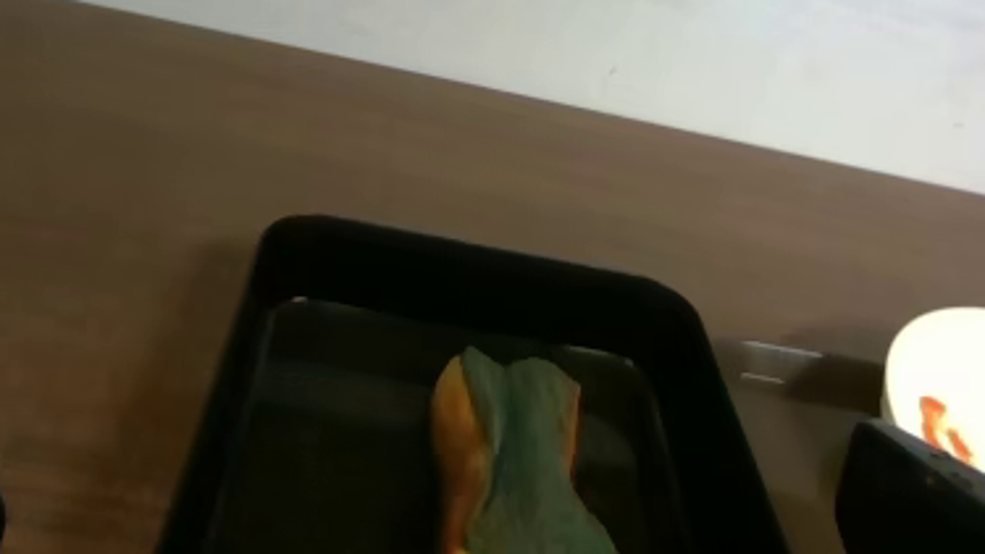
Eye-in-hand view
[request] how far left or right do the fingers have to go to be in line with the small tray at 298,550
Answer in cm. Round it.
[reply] Left by 4 cm.
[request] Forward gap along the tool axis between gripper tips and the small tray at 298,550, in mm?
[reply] Approx. 120 mm.
